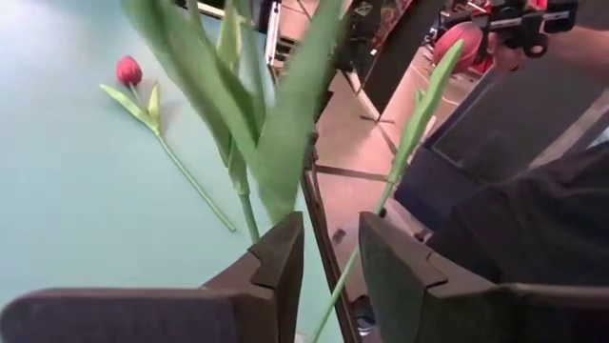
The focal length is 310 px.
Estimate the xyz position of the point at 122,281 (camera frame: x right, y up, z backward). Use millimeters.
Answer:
(-159, -93, -263)

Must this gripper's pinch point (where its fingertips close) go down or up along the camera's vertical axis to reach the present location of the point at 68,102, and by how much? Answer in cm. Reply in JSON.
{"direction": "up", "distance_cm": 11.1}

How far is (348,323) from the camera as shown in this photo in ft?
1.05

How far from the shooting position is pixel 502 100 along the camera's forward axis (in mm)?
1240

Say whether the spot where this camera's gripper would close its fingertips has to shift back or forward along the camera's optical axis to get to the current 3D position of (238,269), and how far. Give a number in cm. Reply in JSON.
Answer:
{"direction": "back", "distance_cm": 4.5}

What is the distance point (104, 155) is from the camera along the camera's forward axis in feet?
1.16

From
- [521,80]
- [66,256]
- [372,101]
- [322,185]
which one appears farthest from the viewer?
[372,101]

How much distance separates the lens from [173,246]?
0.31 m

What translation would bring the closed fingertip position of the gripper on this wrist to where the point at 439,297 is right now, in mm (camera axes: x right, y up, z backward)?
(14, -4, 53)

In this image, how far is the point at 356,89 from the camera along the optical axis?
10.446 feet

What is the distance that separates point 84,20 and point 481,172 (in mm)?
1541

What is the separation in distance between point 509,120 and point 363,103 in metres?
1.80

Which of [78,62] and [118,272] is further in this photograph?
[78,62]

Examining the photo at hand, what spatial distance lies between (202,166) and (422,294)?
37.9cm

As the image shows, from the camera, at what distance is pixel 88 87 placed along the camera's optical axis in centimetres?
42.5

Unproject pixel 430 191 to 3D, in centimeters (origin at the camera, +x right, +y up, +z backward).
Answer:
(49.3, -7.1, -122.3)

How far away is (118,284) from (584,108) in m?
1.67

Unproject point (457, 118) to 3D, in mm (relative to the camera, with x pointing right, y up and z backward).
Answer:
(647, 237, -1316)

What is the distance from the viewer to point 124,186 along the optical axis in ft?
1.10

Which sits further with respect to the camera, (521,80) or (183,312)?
(521,80)

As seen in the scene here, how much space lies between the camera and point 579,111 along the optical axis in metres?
1.25

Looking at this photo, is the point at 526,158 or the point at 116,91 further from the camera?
the point at 526,158

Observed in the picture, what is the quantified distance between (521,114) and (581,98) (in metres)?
0.23

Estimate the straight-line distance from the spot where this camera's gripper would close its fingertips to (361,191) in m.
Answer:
1.86

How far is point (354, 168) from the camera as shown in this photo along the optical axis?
2.11 metres

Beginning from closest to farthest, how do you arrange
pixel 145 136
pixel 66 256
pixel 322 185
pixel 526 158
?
1. pixel 66 256
2. pixel 145 136
3. pixel 526 158
4. pixel 322 185

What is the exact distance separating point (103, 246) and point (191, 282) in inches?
3.40
